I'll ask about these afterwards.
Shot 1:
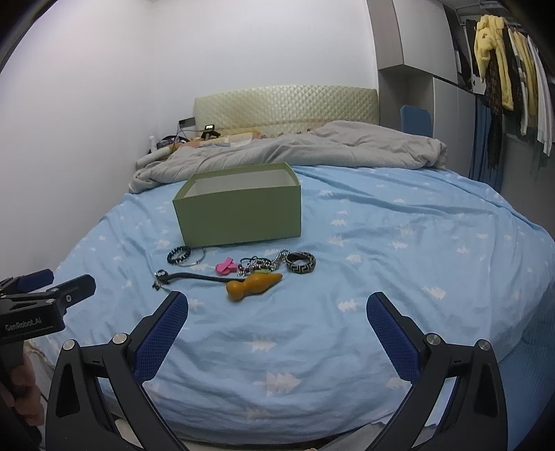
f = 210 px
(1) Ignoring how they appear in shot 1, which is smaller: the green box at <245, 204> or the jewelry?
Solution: jewelry
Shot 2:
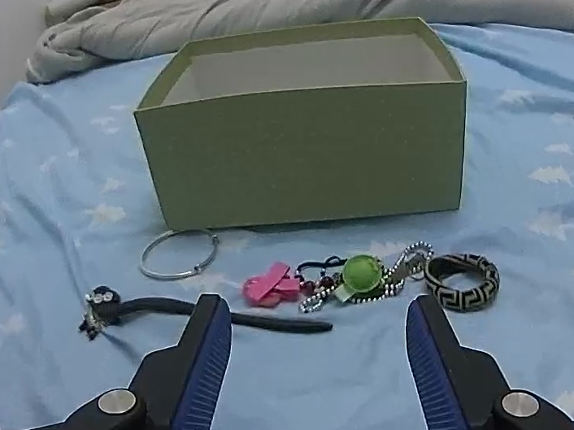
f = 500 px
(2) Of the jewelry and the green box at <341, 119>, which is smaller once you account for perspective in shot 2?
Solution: jewelry
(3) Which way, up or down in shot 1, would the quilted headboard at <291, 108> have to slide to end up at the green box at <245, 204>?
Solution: down
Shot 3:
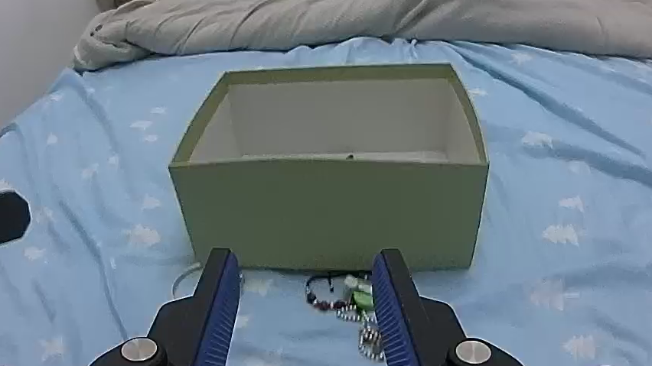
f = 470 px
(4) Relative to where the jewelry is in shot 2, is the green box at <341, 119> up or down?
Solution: up
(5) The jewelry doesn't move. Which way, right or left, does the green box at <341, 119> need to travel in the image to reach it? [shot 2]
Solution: right
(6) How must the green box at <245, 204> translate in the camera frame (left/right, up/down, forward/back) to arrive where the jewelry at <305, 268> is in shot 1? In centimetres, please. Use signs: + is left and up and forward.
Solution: -9.9, -10.6, -5.0
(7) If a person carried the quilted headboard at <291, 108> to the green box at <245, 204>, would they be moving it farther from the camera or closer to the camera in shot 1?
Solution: closer
